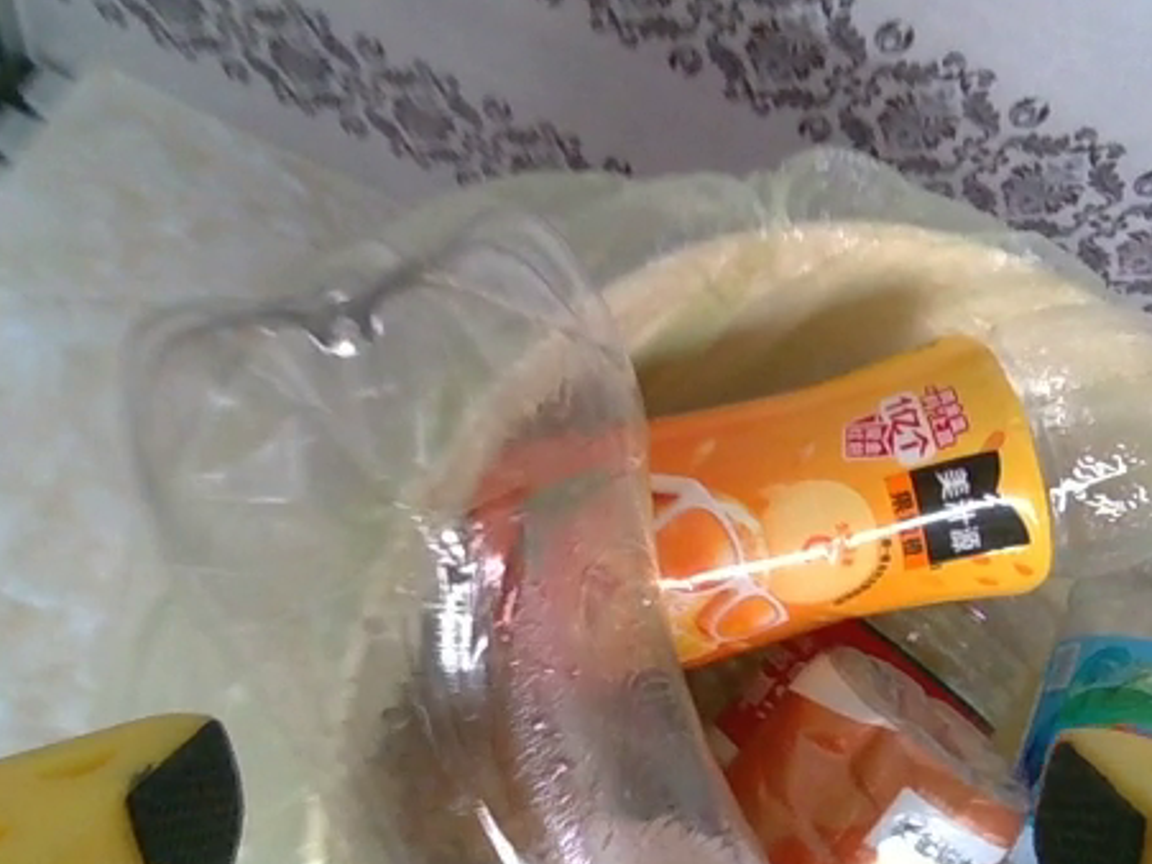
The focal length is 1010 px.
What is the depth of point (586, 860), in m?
0.160
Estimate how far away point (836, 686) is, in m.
0.223
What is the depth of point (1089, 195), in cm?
39.8
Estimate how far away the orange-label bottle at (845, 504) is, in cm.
22.8
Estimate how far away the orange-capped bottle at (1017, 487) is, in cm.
22.5
